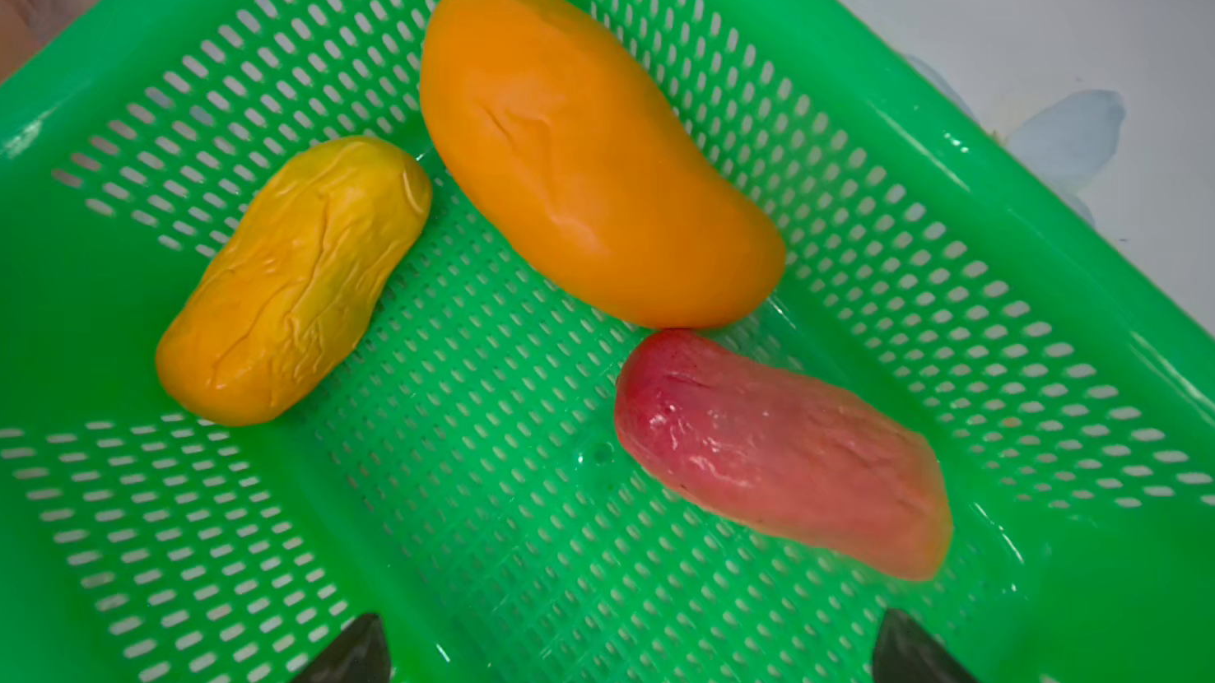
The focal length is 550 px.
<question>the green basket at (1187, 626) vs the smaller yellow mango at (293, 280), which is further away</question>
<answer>smaller yellow mango</answer>
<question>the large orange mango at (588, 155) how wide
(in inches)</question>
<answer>3</answer>
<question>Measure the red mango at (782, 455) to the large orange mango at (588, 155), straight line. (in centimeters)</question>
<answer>11</answer>
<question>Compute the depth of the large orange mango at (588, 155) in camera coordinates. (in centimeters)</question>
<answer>18</answer>
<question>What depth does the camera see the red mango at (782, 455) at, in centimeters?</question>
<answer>17</answer>
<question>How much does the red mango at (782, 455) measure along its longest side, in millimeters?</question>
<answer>113</answer>
